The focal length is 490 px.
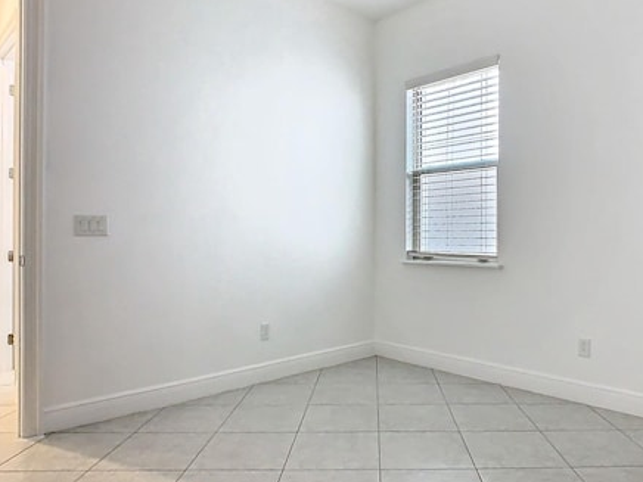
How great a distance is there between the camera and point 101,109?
288 cm

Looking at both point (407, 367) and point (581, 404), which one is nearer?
point (581, 404)

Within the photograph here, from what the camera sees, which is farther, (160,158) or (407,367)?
(407,367)

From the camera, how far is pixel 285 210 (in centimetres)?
371

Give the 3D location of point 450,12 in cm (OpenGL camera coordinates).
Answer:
(99, 175, -365)

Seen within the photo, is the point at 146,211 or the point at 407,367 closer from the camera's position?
the point at 146,211

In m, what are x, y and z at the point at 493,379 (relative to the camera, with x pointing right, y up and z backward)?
(1.22, -0.98, -3.39)

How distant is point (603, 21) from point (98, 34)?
2.95 m

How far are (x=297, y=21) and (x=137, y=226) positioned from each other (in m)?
1.96

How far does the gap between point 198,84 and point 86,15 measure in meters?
0.69

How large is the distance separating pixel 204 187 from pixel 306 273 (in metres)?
1.03

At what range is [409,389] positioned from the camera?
3295mm

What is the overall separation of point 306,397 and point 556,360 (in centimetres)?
164

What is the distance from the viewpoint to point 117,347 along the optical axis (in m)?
2.96

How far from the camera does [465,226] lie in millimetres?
3643

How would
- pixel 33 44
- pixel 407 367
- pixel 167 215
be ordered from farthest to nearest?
pixel 407 367, pixel 167 215, pixel 33 44

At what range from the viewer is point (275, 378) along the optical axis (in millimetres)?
3634

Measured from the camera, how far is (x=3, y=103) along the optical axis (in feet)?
13.2

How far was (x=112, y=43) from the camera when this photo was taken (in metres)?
2.92

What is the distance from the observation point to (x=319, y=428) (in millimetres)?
2681

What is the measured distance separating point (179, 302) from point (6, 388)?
54.7 inches

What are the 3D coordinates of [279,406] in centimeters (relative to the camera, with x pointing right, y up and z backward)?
(-25, -101, -307)

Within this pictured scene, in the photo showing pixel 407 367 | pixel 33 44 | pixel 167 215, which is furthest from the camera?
pixel 407 367
